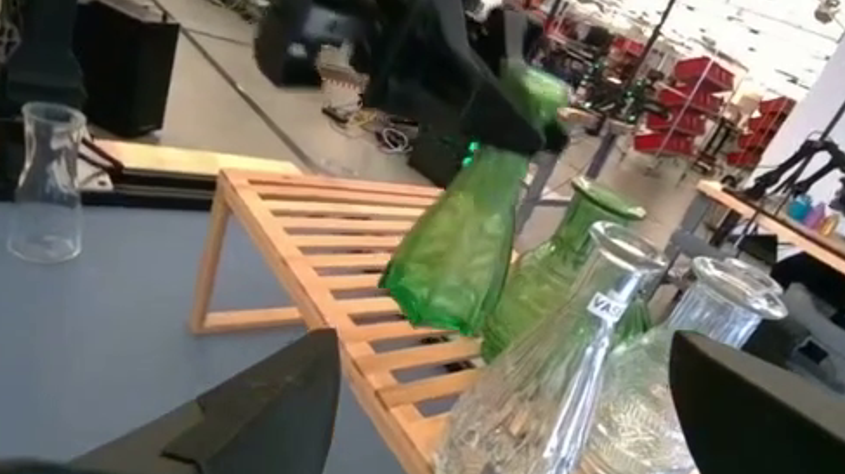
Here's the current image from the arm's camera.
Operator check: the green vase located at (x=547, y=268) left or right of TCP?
right
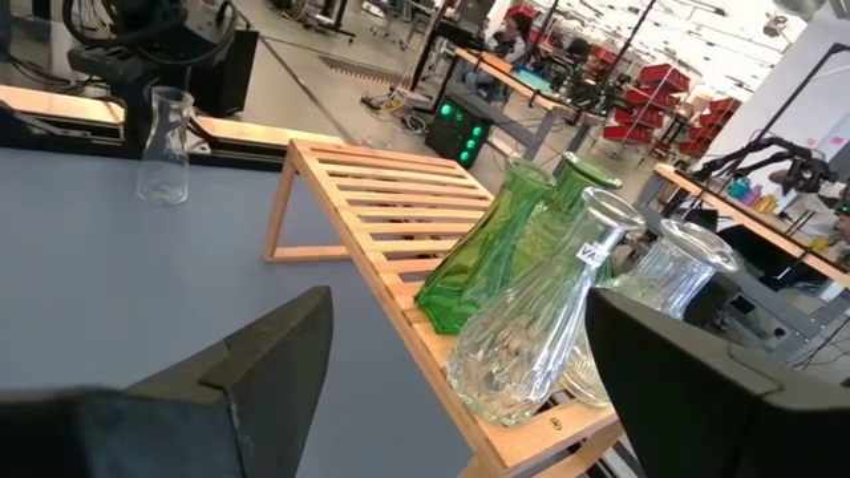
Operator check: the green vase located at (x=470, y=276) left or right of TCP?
right
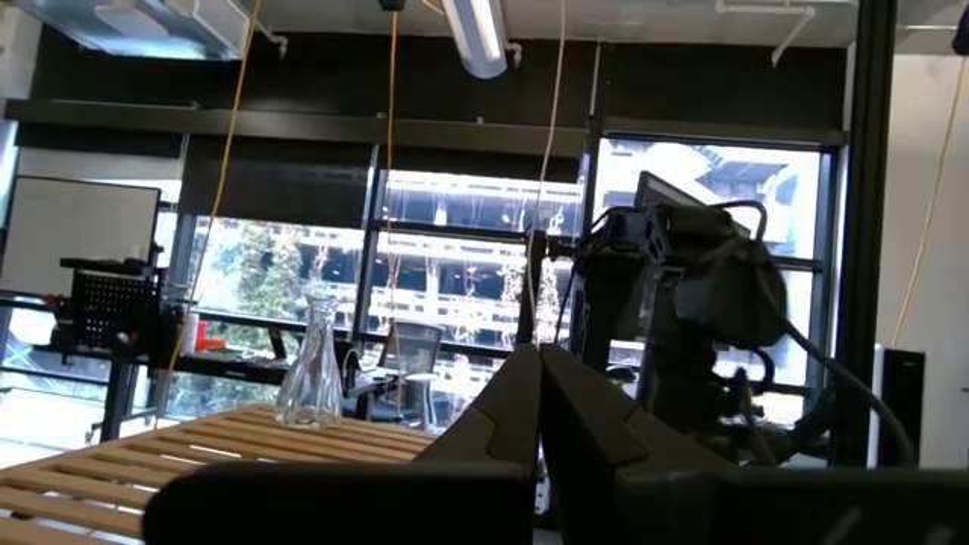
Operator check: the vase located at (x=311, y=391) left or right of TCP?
left
